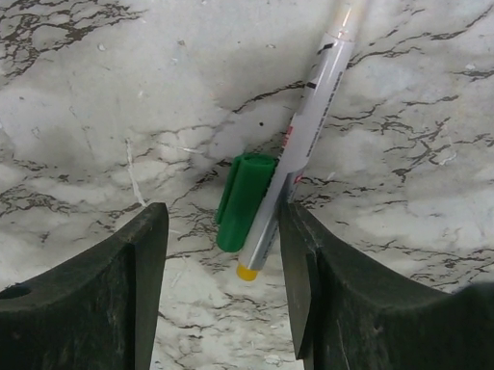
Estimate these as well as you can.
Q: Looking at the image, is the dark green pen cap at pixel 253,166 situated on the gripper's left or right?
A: Right.
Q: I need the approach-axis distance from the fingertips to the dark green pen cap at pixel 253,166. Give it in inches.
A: 0.4 in.
